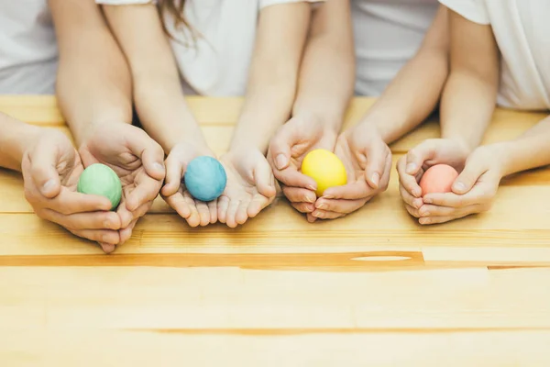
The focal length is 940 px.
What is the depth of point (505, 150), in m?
1.081
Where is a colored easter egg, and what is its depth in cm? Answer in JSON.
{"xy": [324, 170], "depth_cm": 105.2}
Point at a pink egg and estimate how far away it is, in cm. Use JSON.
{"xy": [438, 179], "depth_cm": 104.4}
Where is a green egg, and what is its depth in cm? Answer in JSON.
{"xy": [101, 183], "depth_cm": 98.9}
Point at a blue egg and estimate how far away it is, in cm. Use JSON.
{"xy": [205, 178], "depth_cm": 101.7}
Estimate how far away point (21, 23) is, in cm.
128.5
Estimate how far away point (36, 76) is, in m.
1.334
